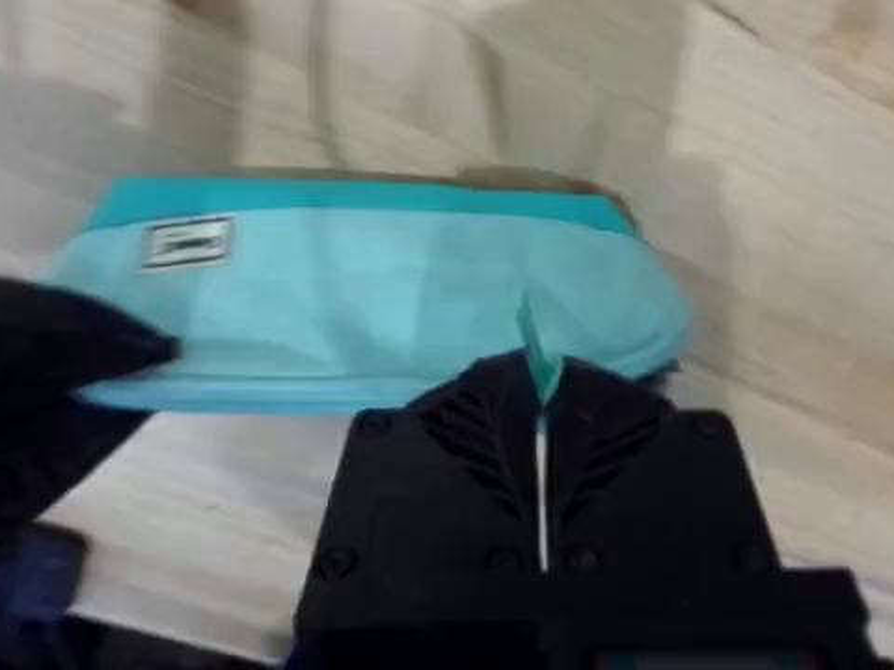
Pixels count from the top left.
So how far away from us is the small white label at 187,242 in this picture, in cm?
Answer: 24.7 centimeters
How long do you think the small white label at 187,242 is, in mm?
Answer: 32 millimeters
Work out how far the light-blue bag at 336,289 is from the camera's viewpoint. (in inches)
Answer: 9.3 inches
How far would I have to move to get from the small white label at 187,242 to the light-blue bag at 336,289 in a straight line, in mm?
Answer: 61 millimeters
